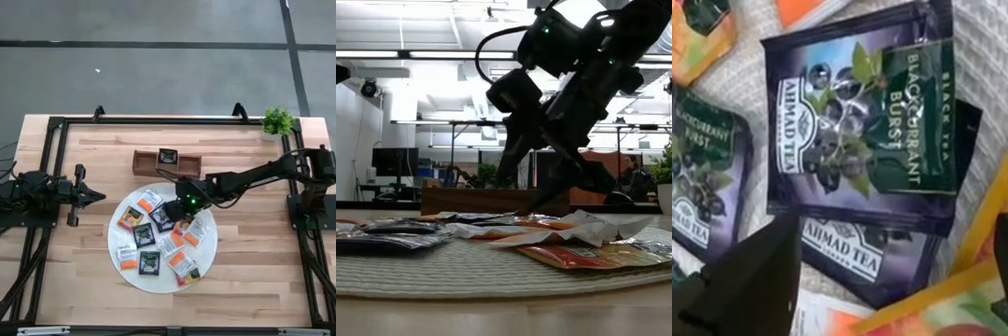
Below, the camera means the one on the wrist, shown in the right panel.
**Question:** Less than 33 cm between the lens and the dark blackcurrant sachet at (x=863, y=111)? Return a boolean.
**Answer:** True

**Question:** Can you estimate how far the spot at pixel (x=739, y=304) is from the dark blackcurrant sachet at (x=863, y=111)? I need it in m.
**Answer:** 0.089 m

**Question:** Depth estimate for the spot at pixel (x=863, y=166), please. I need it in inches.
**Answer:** 5.8 in

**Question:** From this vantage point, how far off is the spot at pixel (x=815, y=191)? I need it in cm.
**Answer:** 16.1 cm

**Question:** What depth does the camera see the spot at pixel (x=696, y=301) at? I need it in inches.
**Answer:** 2.6 in

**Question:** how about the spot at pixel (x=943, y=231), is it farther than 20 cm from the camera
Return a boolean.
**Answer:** False

